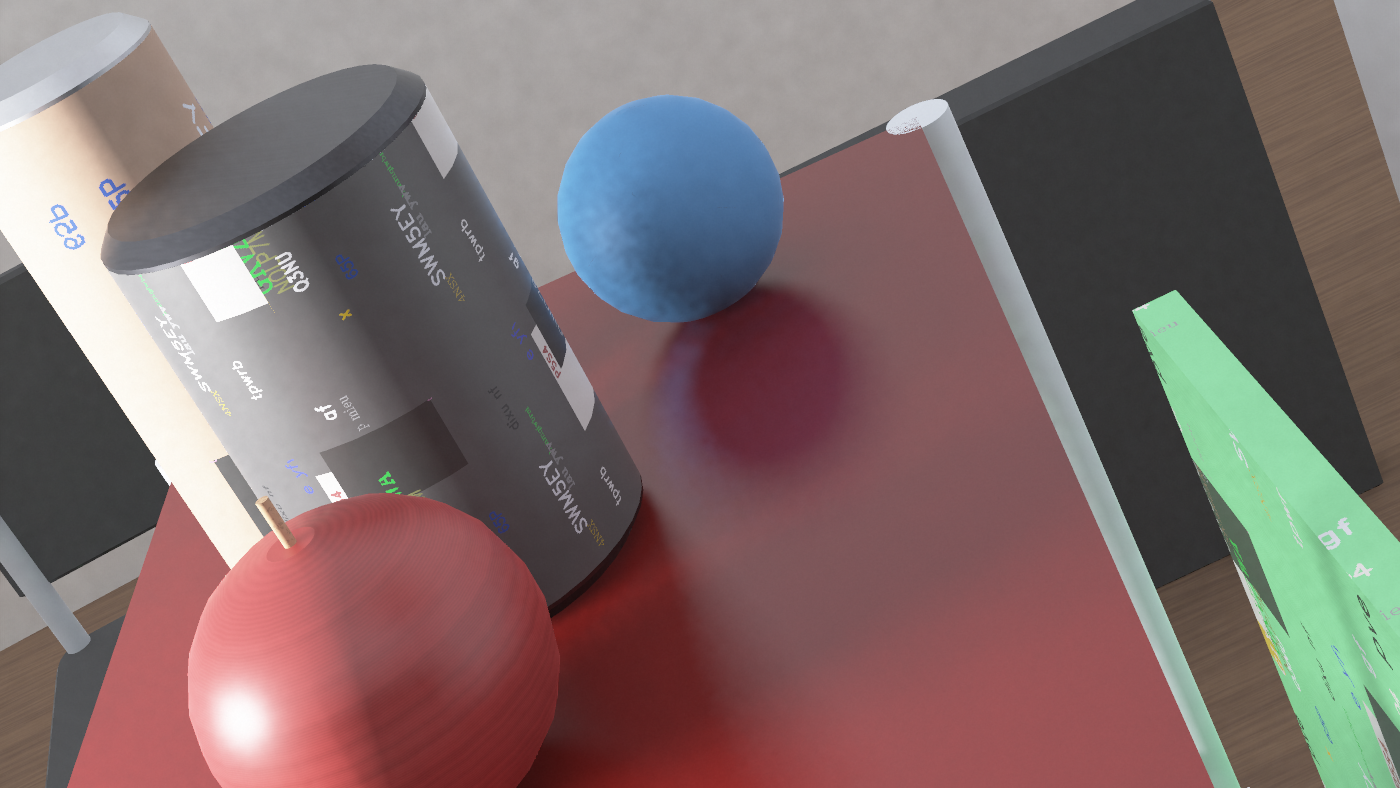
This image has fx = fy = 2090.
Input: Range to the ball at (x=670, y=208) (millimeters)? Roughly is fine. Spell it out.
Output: four hundred ninety-seven millimetres
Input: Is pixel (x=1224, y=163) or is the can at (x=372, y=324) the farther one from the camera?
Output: pixel (x=1224, y=163)
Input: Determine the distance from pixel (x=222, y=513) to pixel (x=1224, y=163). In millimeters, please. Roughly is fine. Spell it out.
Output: one thousand seven hundred twenty millimetres
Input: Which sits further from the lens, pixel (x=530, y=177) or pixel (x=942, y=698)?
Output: pixel (x=530, y=177)
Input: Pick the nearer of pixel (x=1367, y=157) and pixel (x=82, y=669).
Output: pixel (x=82, y=669)
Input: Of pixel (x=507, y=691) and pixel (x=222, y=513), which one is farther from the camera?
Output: pixel (x=222, y=513)
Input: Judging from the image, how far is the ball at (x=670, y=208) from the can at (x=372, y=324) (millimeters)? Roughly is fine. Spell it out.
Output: one hundred thirteen millimetres
